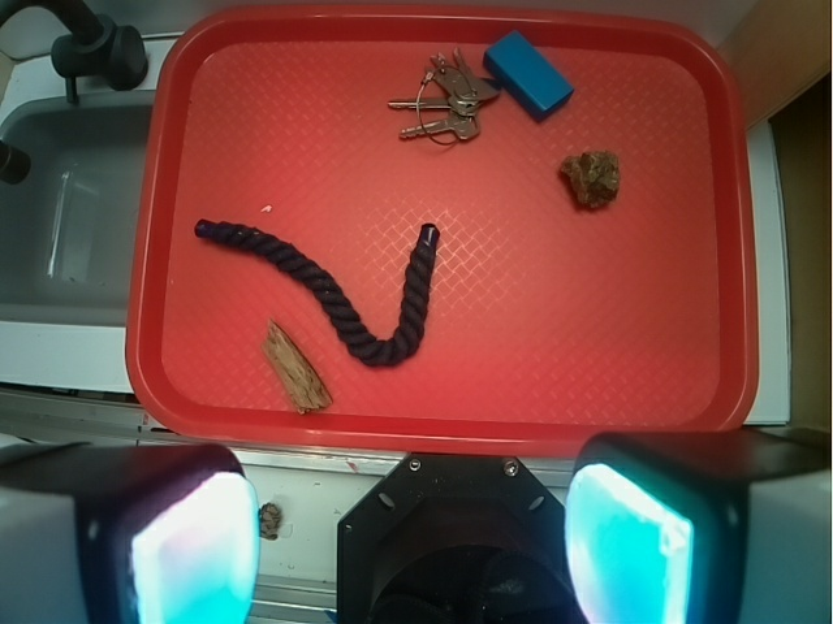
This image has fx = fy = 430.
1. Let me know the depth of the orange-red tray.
about 281 mm
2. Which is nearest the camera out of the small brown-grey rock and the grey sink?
the small brown-grey rock
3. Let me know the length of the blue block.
about 64 mm
